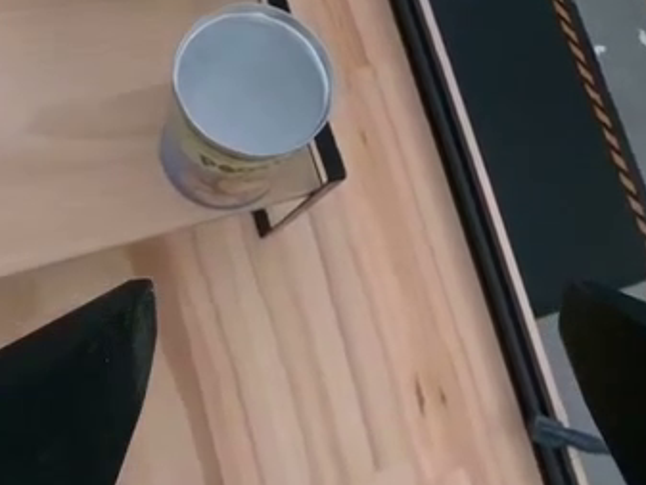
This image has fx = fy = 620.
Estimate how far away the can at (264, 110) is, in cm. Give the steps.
Actual span ≈ 6.2 cm
Endpoints: (174, 95), (325, 120)
Span in pixels = √((325 - 174)² + (120 - 95)²) = 153 px
Depth = focal length · actual span / span in pixels = 620 · 6.2 / 153 = 25.1 cm
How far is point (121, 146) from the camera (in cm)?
33.4
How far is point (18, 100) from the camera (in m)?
0.32
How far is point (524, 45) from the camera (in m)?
1.67
